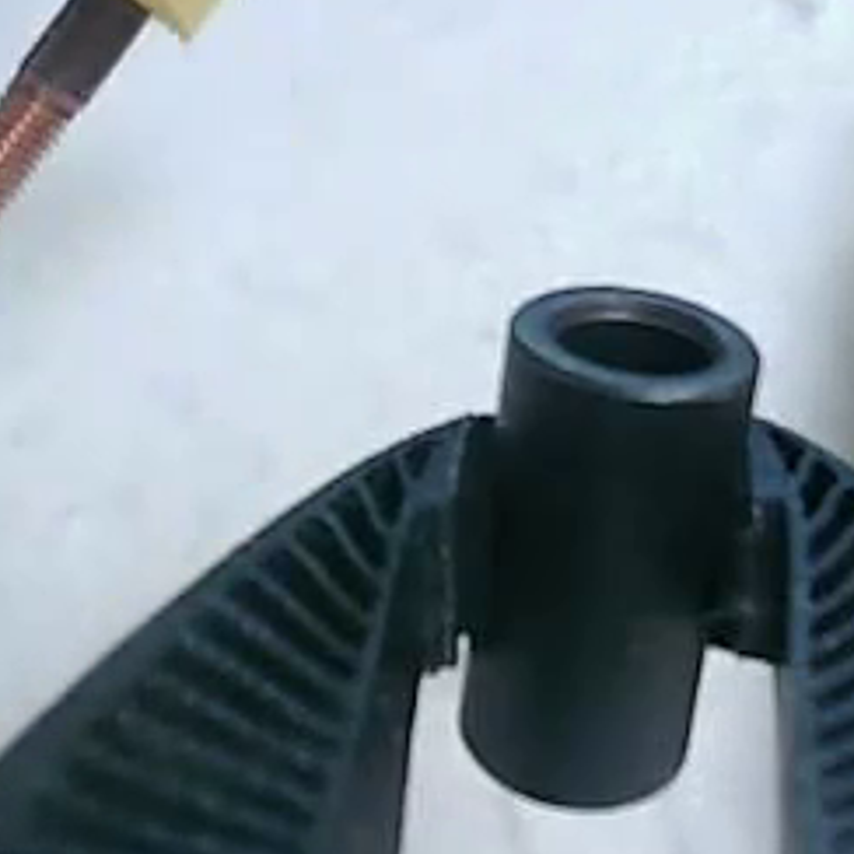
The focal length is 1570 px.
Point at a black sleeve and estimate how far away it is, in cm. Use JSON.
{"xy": [600, 523], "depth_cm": 12.3}
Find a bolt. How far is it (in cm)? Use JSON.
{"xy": [36, 152], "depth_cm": 20.0}
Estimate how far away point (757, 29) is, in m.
0.361
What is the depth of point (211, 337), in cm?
29.0
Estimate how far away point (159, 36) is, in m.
0.367
